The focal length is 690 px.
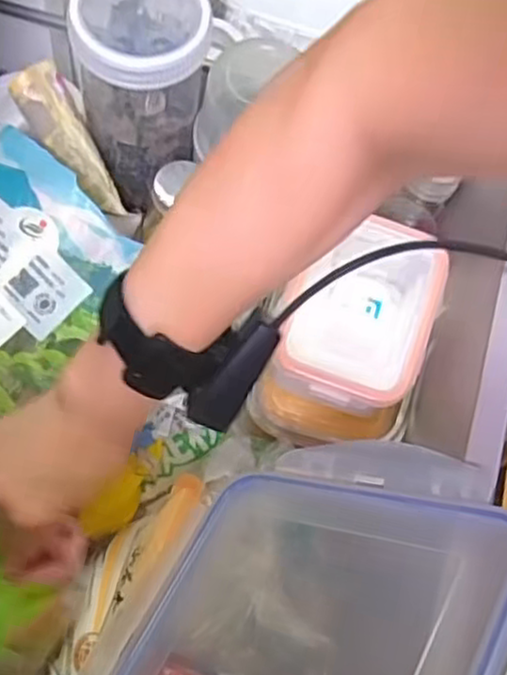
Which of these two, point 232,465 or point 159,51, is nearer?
point 232,465

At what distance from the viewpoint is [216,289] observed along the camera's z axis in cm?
33.4

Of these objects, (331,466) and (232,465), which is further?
(232,465)

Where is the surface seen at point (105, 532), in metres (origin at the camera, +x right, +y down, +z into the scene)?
(-0.105, 0.139, 0.462)

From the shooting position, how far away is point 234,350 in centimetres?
38.9

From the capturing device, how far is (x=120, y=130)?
575mm

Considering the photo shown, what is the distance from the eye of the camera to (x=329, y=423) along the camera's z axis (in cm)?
48.3

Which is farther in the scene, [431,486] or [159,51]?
[159,51]

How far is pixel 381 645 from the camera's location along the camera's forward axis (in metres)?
0.41

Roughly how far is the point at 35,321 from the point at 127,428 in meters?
0.17

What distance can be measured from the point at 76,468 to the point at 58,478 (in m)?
0.01

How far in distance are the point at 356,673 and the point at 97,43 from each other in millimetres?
454

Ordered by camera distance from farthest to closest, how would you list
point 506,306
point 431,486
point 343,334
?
point 343,334
point 506,306
point 431,486

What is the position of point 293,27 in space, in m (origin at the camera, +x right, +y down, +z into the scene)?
(0.033, -0.289, 0.778)

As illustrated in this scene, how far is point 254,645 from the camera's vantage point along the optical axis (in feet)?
1.32

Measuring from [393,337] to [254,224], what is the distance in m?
0.18

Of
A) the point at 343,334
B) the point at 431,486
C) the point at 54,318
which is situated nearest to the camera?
the point at 431,486

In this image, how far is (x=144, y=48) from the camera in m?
0.53

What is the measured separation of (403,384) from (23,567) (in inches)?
10.80

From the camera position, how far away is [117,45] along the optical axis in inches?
20.61

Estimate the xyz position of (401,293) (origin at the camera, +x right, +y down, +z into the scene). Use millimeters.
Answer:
(91, -21, 463)

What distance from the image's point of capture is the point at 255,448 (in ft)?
1.51

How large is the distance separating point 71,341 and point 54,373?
0.03m
